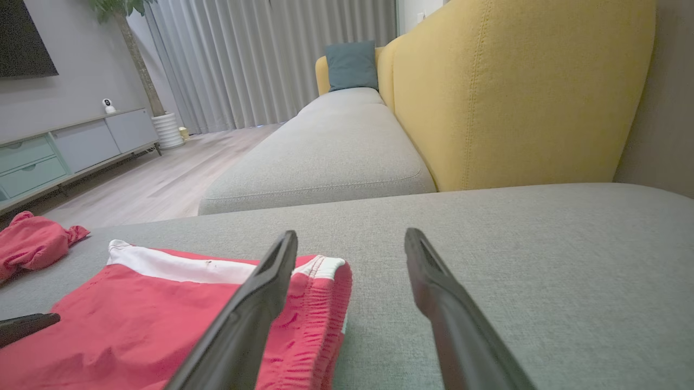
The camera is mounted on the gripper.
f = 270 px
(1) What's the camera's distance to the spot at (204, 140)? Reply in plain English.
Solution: It's about 129.2 inches away.
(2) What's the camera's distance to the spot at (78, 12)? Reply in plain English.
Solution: It's about 90.8 inches away.
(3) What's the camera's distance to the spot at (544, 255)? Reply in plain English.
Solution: It's about 9.4 inches away.
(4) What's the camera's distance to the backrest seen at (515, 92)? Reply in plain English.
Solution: It's about 16.4 inches away.
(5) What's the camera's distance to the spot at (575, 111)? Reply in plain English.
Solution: It's about 16.4 inches away.
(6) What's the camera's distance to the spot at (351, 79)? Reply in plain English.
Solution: It's about 96.9 inches away.
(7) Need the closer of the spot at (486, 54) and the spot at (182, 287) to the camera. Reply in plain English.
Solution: The spot at (182, 287), by the look of it.
